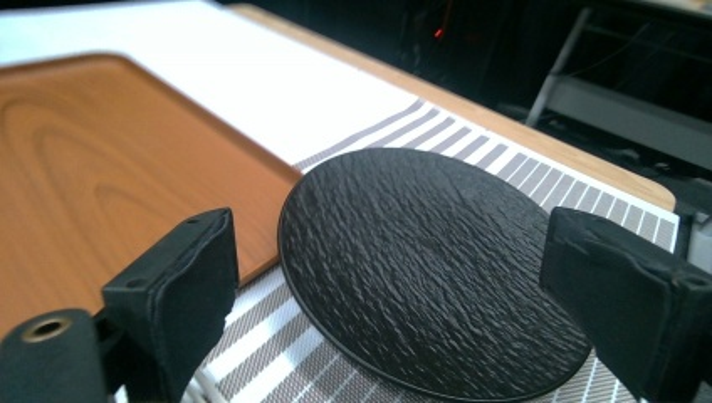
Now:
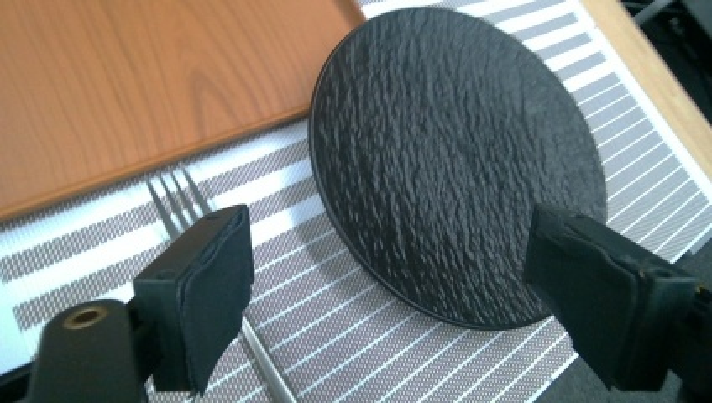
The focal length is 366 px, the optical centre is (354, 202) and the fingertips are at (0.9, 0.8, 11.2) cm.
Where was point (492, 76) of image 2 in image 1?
[424, 182]
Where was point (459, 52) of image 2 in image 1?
[389, 174]
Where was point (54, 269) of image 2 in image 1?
out of view
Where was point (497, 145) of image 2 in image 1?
[454, 230]
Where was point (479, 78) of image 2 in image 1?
[414, 187]
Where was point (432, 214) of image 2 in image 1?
[423, 306]
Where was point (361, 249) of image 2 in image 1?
[367, 357]
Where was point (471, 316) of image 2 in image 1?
[506, 389]
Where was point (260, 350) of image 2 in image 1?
out of view
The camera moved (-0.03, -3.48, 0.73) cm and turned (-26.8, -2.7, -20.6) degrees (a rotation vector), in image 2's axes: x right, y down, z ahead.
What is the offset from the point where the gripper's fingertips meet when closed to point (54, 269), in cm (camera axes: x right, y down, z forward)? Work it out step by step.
Same point in image 1: out of view, so can't triangulate
Estimated depth ≈ 16.4 cm
Right of the camera ≈ -13.6 cm
Down from the camera ≈ 3.0 cm
Offset = (right, down, depth) - fingertips = (-13.6, 3.0, 16.4) - (0.9, 0.8, 11.2) = (-14.5, 2.2, 5.2) cm
Between the fingers? no
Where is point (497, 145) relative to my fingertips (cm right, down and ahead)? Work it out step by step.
Same point in image 1: (454, 230)
Lens distortion: small
With the camera's turn undone = (454, 230) rotated by (26.8, 2.7, 20.6) degrees = (493, 95)
Disparity in y = 95 - 145 = -50 px
Pixels from centre = 95 - 202 = -107 px
Depth = (focal length × move down - pixels from centre × move ahead) / disparity = (366 × (-3.48) - (-107) × 0.73) / (-50) = (-1273.68 - (-78.11)) / (-50) = -1195.57 / (-50) = 23.9 cm
Right of the camera = (x - centre x) × depth / focal length = (497 - 354) × 23.9 / 366 = 9.3 cm
Down from the camera = (y - centre y) × depth / focal length = (145 - 202) × 23.9 / 366 = -3.7 cm
Offset = (right, down, depth) - fingertips = (9.3, -3.7, 23.9) - (0.9, 0.8, 11.2) = (8.4, -4.5, 12.7) cm
Between the fingers? no
